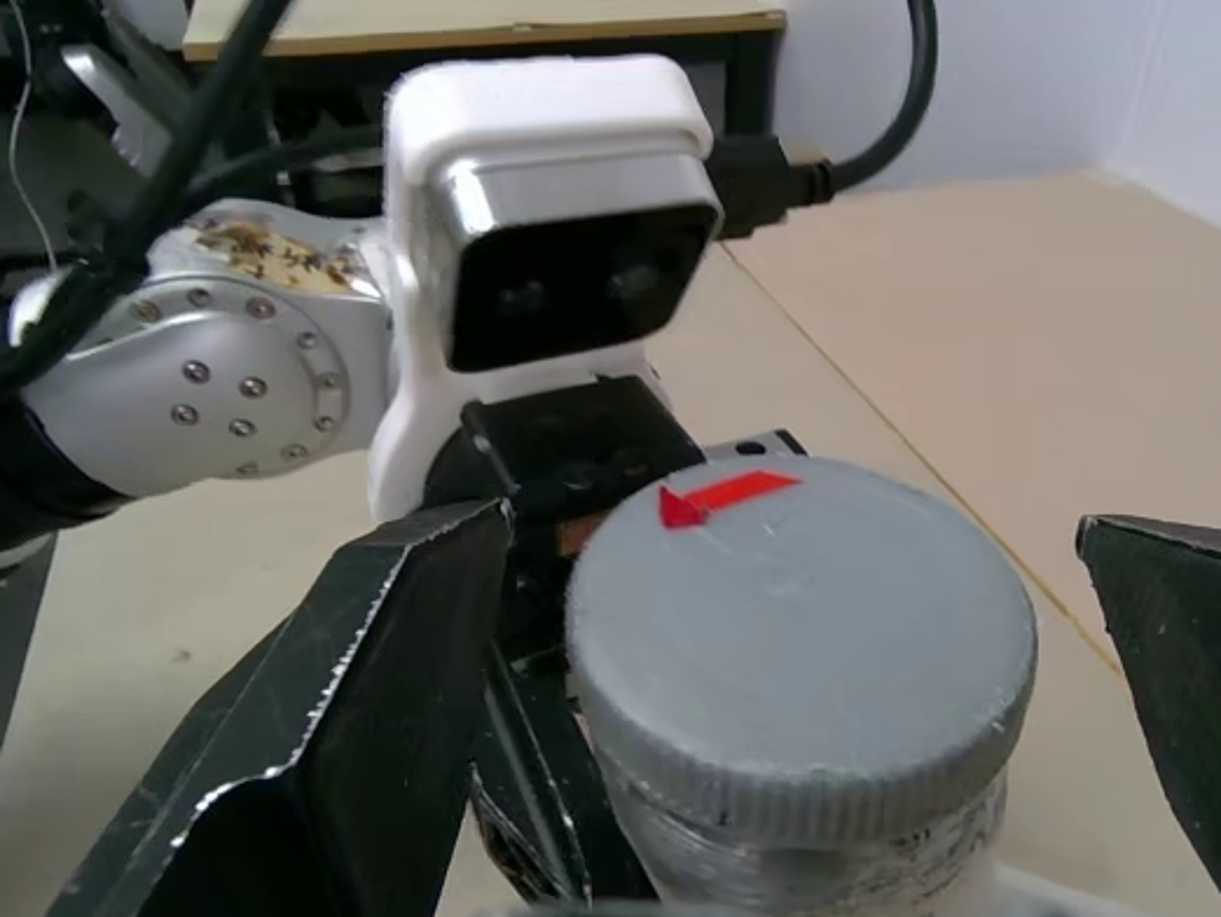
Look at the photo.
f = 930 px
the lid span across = 4.6 cm.
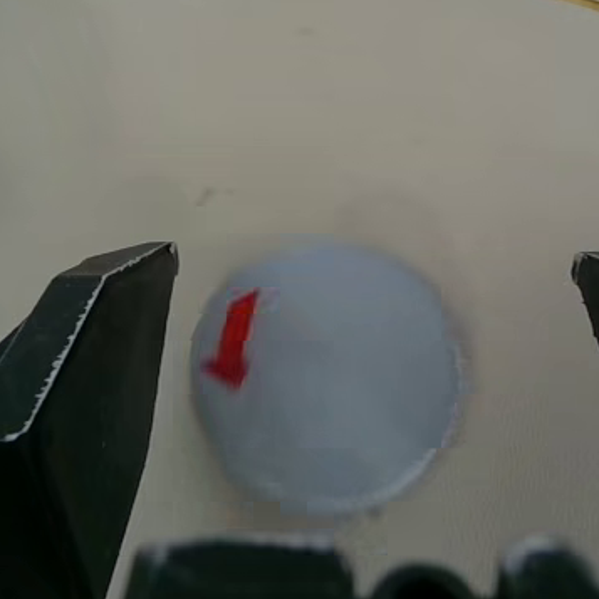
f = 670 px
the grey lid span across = 5.1 cm.
